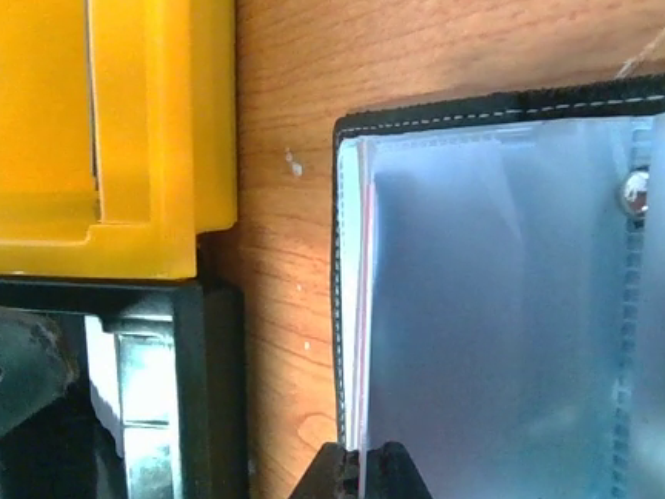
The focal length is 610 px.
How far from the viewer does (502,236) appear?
102mm

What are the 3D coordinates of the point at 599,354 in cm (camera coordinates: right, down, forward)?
(4.1, 1.6, 8.9)

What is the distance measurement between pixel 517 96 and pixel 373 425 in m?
0.075

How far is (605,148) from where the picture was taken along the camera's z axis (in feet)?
0.280

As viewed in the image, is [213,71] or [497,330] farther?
[213,71]

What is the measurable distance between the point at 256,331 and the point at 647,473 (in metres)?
0.137

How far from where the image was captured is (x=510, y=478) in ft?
0.344

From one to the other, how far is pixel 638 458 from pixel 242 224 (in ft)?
0.475

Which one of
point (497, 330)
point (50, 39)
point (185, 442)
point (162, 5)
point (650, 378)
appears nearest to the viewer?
point (650, 378)

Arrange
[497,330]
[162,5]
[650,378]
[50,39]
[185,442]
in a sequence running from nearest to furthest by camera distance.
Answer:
[650,378], [497,330], [162,5], [185,442], [50,39]

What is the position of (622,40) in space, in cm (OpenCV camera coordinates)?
(4.1, -3.0, 8.4)

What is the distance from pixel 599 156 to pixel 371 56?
64 millimetres

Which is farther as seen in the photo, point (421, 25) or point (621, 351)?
point (421, 25)

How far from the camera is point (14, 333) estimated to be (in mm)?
130

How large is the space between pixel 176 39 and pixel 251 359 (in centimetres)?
10.4

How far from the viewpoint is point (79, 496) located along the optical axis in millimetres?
245

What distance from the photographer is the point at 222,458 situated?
0.202m

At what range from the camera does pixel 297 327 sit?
0.578ft

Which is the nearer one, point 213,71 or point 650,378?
point 650,378

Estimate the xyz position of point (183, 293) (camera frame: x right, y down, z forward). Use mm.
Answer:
(-41, 12, 168)

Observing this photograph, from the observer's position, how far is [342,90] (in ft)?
0.477

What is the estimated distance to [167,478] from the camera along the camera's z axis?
182 millimetres

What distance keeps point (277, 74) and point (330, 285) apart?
2.47 inches
